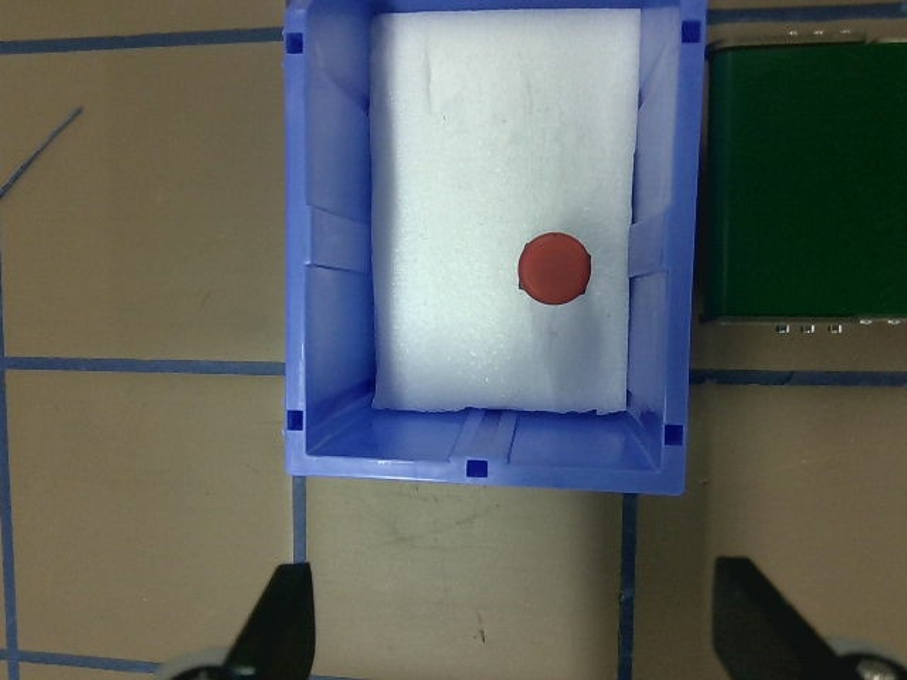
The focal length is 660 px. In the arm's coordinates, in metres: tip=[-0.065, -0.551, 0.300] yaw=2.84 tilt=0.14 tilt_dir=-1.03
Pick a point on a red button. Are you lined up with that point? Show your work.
Red button: at (556, 262)
Going straight down, the gripper lands at: (521, 433)
Offset right in the image ≈ 0.021 m
Offset up in the image ≈ 0.095 m
Image right, in the arm's axes = (cos(yaw), sin(yaw)) = (cos(2.84), sin(2.84)) = (-0.955, 0.297)
Image up, in the arm's axes = (-sin(yaw), cos(yaw)) = (-0.297, -0.955)
Move = offset right × image right + offset up × image up = 0.021 × (-0.955, 0.297) + 0.095 × (-0.297, -0.955) = (-0.048, -0.084) m
New position = tip + move = (-0.065, -0.551) + (-0.048, -0.084) = (-0.113, -0.635) m
Distance to move = √((-0.048)² + (-0.084)²) = 0.097 m
Lined up (within 0.02 m)? 0.097 ≥ 0.02, so no
